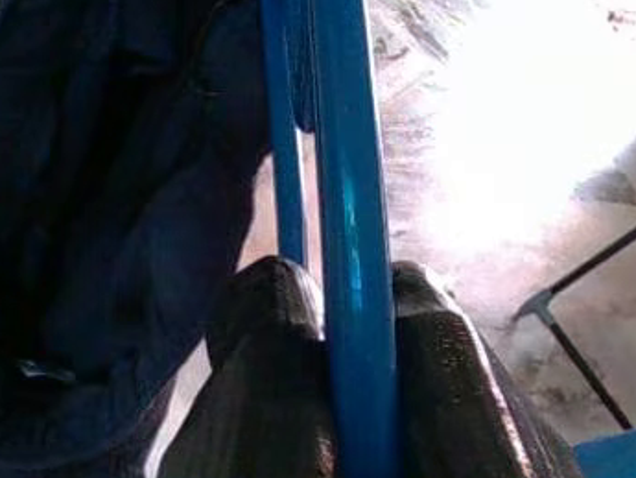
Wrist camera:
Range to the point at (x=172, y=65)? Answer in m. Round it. 0.21 metres.
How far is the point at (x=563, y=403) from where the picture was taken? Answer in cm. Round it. 117 centimetres.
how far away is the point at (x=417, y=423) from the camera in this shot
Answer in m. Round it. 0.06 metres.
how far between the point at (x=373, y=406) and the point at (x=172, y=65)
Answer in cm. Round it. 16 centimetres.
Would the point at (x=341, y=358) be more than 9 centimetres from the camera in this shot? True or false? False.
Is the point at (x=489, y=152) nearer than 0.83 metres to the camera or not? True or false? False.
